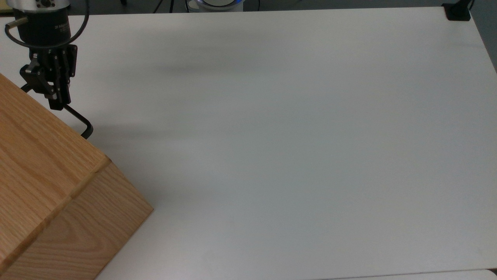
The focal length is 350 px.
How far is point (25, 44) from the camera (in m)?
0.541
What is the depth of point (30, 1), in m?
0.496
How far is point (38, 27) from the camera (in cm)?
52.4
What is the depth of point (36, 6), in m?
0.503
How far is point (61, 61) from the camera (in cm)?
60.1
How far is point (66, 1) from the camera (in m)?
0.535
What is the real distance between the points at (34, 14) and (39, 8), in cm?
4.4
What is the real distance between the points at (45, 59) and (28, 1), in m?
0.094
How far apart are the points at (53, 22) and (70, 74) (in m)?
0.127
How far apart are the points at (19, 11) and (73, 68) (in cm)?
13.2
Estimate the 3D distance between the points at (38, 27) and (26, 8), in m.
0.030
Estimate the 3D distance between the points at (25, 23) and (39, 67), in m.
0.074
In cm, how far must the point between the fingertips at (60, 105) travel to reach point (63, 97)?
1.6
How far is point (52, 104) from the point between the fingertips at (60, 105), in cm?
2.8
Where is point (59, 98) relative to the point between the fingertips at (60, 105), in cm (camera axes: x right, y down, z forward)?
1.3, -1.1, -2.7
